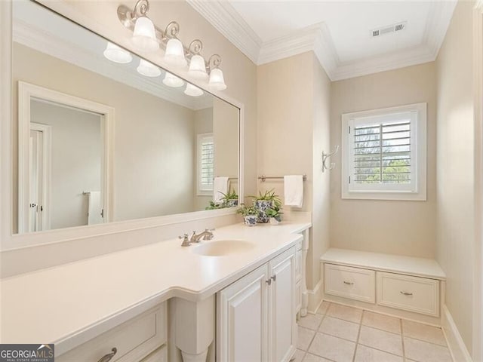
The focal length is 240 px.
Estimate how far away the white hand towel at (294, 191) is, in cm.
228.5
